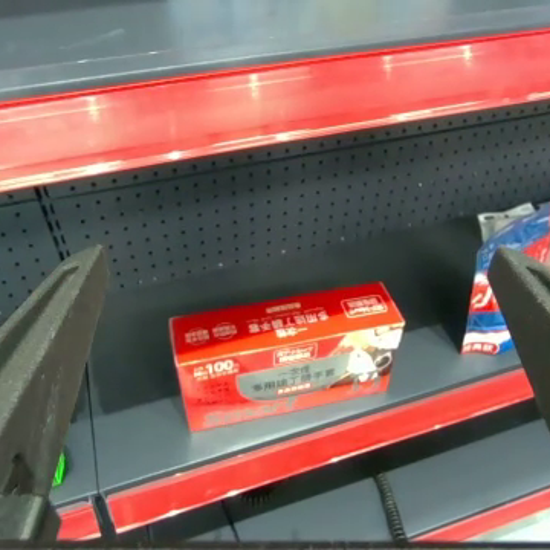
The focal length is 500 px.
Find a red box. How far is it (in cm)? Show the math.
Pixel: (280, 356)
Edge pixels: (177, 375), (398, 336)
Apparent span = √((398 − 177)² + (375 − 336)²) = 224 px
True span ≈ 23.5 cm
Depth = focal length × true span / apparent span = 500 × 23.5 / 224 = 52.5 cm
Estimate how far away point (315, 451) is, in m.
0.576
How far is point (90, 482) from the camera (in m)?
0.525
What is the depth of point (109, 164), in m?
0.251
